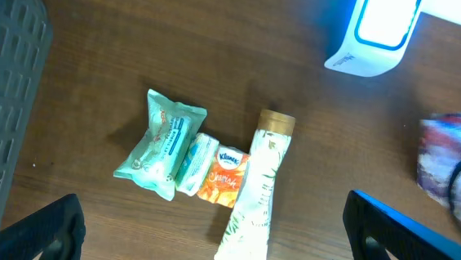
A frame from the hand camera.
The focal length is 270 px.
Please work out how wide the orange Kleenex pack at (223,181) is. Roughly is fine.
5 cm

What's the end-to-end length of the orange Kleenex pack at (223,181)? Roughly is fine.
7 cm or so.

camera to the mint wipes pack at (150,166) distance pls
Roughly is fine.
32 cm from the camera.

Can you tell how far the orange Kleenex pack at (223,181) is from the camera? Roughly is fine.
Approximately 35 cm.

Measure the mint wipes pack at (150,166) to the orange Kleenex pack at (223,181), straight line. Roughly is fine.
Straight line: 10 cm.

